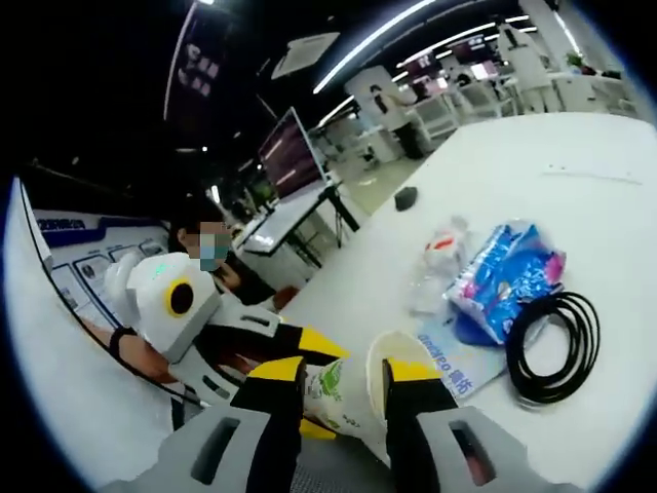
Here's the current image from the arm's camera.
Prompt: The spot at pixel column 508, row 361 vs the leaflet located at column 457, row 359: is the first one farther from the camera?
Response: No.

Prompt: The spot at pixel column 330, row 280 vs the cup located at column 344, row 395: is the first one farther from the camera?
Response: Yes.

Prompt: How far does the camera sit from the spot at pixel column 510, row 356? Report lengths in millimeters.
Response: Its depth is about 139 millimeters.

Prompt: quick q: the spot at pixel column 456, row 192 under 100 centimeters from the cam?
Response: Yes.

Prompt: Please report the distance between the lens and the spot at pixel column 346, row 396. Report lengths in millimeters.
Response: 93 millimeters.

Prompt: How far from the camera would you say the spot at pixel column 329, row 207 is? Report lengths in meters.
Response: 2.004 meters.

